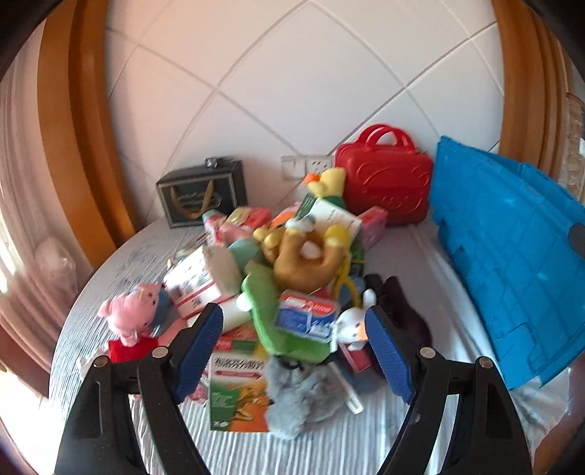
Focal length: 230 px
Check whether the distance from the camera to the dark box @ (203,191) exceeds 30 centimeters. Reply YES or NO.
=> YES
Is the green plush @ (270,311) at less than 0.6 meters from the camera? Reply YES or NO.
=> YES
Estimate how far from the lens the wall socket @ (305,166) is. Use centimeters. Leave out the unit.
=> 68
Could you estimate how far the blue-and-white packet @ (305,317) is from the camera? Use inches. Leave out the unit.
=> 12
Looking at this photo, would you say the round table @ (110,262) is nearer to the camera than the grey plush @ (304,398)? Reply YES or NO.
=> NO
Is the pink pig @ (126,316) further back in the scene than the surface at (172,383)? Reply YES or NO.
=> YES
